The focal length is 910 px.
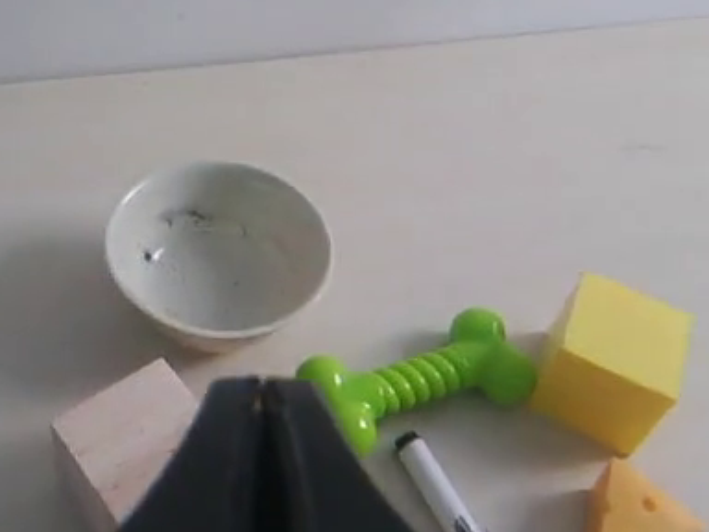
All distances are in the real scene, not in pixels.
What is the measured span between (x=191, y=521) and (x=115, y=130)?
56.4cm

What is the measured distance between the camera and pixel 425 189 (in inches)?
24.95

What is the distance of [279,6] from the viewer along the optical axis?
2.161ft

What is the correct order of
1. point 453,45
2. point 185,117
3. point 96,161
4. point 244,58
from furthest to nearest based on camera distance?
point 453,45 > point 244,58 > point 185,117 > point 96,161

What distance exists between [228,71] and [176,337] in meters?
0.275

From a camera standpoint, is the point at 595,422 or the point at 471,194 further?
the point at 471,194

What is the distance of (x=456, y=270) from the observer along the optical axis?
0.592m

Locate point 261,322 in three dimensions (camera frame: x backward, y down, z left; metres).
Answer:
(-0.517, 0.032, 0.053)

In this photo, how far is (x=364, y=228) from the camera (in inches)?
23.59

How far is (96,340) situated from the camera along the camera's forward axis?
0.505 m

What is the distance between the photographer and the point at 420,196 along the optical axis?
0.628 meters

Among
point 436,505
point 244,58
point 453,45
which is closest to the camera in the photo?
point 436,505

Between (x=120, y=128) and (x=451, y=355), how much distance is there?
27.7cm

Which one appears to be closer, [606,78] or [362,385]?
[362,385]

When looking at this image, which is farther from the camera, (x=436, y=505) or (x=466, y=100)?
(x=466, y=100)

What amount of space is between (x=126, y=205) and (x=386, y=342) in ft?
0.565

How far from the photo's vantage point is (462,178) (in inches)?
25.50

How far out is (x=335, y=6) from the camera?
0.678 m

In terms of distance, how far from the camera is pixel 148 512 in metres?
0.083

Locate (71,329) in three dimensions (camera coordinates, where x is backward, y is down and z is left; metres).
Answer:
(-0.507, 0.036, 0.161)

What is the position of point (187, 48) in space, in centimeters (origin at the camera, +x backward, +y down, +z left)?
(-65.8, -16.1, 12.4)

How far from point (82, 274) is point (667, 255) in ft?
1.260

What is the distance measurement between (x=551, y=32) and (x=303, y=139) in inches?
10.56
